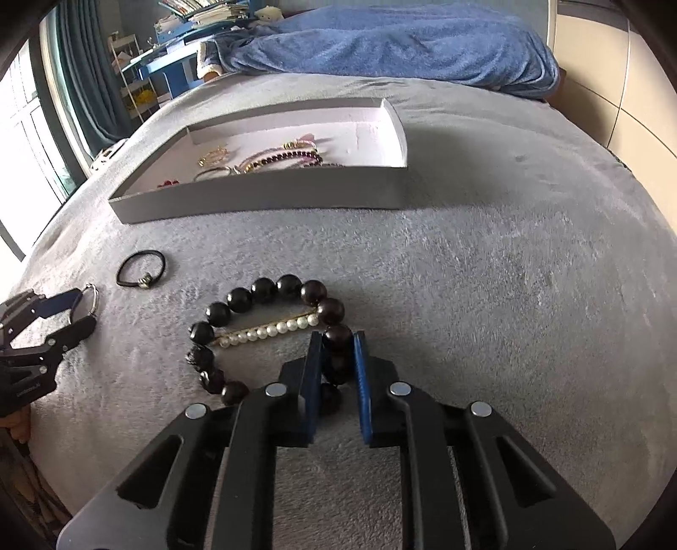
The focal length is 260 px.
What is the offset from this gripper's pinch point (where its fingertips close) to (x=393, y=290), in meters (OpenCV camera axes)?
(0.031, -0.029, 0.013)

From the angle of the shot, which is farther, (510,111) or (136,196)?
(510,111)

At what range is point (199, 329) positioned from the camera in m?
0.125

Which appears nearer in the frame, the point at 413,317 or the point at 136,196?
the point at 413,317

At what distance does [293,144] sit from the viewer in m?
0.257

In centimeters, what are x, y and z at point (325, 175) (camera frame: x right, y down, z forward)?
(-0.7, -6.8, 16.6)

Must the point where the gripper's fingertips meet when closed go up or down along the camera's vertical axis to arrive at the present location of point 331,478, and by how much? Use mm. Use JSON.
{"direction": "down", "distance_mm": 46}

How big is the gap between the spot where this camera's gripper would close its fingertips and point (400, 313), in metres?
0.038

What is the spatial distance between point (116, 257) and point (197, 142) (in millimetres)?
227

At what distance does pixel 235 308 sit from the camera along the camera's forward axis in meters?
0.136

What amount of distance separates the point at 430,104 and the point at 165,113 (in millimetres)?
656

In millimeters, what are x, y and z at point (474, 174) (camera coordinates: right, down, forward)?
(137, -102, 216)

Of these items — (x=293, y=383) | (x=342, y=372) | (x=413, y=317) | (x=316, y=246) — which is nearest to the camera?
(x=293, y=383)

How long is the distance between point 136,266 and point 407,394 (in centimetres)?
21.8

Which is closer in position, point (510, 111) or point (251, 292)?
point (251, 292)

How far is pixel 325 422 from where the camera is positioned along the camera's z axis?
0.101 m

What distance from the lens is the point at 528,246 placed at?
0.509 ft

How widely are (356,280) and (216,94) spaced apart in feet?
2.616

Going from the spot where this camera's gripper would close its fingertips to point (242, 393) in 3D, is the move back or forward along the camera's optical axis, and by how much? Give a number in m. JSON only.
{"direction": "back", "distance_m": 0.024}

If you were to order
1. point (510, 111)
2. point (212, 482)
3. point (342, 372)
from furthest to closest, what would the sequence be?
point (510, 111)
point (342, 372)
point (212, 482)

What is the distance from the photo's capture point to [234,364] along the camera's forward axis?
12.1 cm

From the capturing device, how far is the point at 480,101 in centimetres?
43.3

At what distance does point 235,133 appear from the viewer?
30.9 centimetres

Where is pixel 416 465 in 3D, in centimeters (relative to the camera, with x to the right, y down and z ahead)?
(1.8, 4.2, 4.5)

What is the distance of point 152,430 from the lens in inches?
3.71

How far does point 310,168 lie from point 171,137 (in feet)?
0.888

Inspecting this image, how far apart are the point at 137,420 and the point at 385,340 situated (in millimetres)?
145
